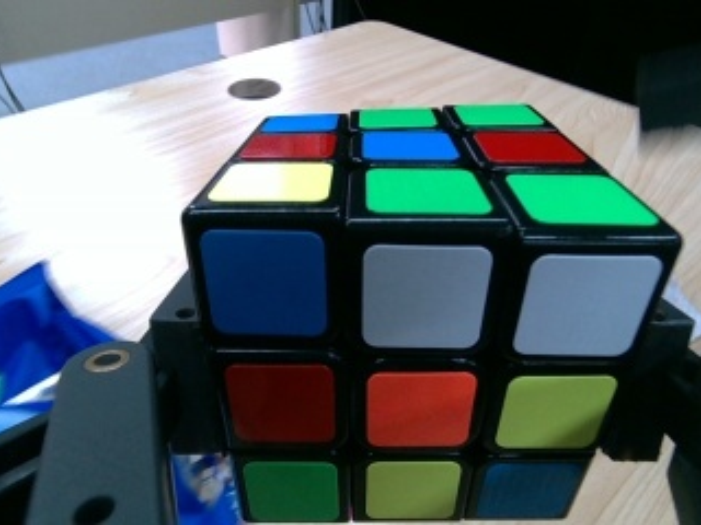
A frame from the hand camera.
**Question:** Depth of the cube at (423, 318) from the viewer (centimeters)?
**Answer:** Depth: 6.6 cm.

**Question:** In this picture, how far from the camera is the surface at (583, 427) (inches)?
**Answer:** Around 2.9 in.

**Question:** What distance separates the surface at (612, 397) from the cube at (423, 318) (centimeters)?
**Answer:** Looks like 3.3 cm.

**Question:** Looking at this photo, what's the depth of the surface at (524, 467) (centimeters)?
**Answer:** About 7.8 cm.

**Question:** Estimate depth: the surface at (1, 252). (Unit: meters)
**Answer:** Approximately 0.270 m.

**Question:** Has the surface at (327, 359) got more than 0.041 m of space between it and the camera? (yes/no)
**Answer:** yes

